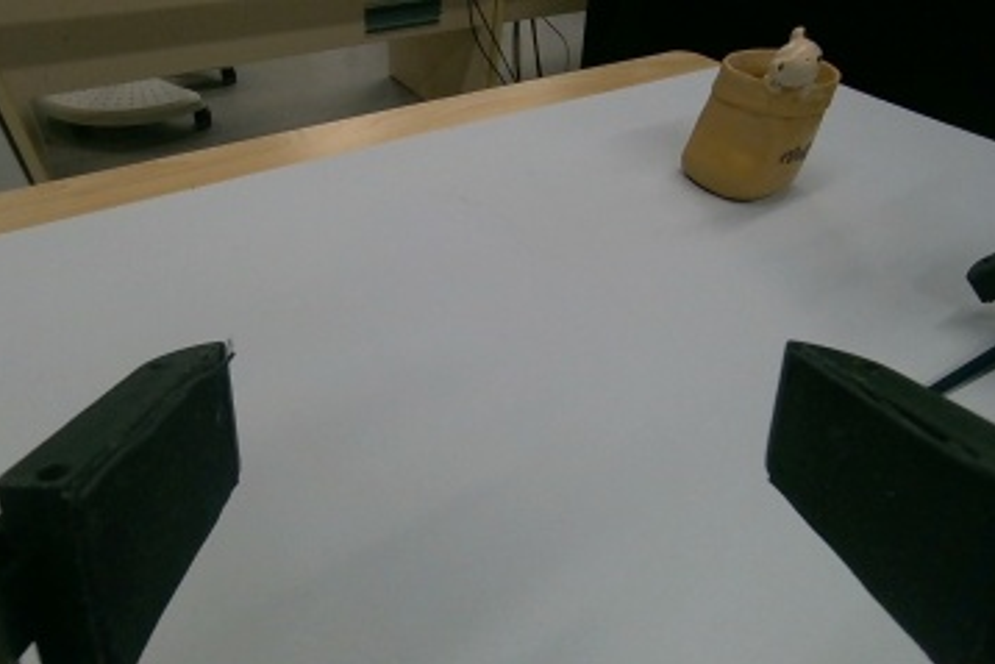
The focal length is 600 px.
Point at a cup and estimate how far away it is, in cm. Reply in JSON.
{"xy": [762, 129], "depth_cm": 37.6}
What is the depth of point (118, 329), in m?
0.30
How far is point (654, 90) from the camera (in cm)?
55.9
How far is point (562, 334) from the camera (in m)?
0.30
